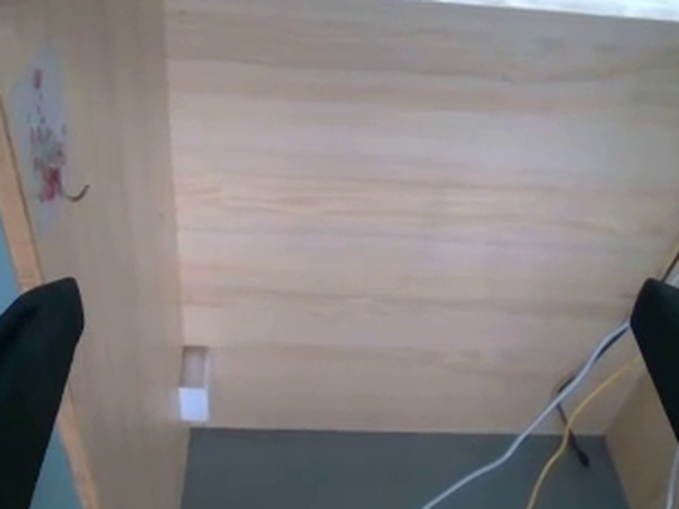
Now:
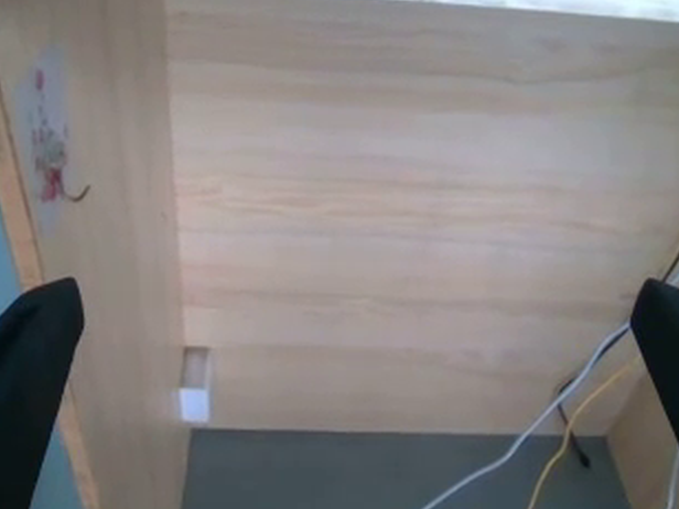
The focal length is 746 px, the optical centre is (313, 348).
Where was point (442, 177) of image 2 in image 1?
[441, 176]
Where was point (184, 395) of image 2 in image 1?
[183, 394]
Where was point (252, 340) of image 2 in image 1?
[251, 339]
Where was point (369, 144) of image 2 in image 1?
[368, 143]
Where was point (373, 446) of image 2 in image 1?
[372, 445]
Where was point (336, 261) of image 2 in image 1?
[335, 260]
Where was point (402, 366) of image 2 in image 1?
[401, 366]
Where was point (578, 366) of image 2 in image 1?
[577, 366]
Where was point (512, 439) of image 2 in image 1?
[512, 438]
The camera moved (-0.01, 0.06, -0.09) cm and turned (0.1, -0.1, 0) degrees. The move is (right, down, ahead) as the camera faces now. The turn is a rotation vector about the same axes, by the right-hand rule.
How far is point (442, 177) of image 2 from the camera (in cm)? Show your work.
In image 1: (441, 176)
Lens distortion: small
Without the rotation = (441, 176) rotated by (-0.1, 0.1, 0) degrees = (442, 177)
Shift in x = 442 − 442 = 0 px, too small to triangulate
Depth ≈ 88.2 cm
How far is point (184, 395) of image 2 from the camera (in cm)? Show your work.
In image 1: (183, 394)
Lens distortion: small
Without the rotation = (183, 394) rotated by (-0.1, 0.1, 0) degrees = (184, 395)
Shift in x = 184 − 184 = 0 px, too small to triangulate
Depth ≈ 101.2 cm
